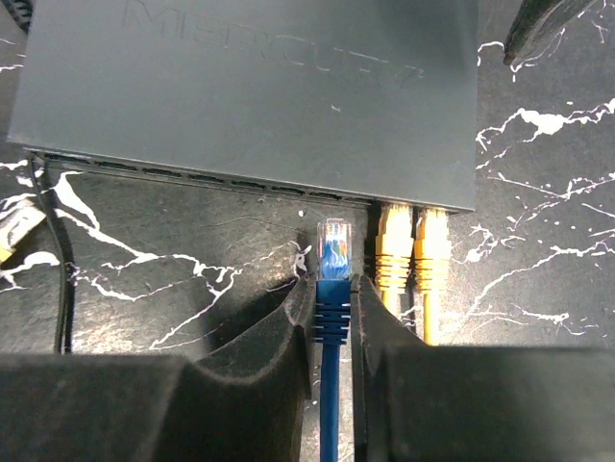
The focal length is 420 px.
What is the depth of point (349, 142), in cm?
15.3
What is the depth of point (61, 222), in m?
0.14
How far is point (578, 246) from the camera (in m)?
0.21
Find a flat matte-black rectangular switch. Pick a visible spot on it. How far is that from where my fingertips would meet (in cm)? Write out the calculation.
Where the fingertips would meet: at (334, 284), depth ~ 14.9 cm
Flat matte-black rectangular switch: at (246, 96), depth ~ 14.4 cm
Ahead = object depth - fingertip depth = 14.4 - 14.9 = -0.5 cm
Right of the fingertips ~ -3.0 cm
Down from the fingertips ~ -6.5 cm
Distance = sqrt(ahead**2 + right**2 + down**2) = sqrt((-0.5)**2 + (-3.0)**2 + (-6.5)**2) = 7.2 cm
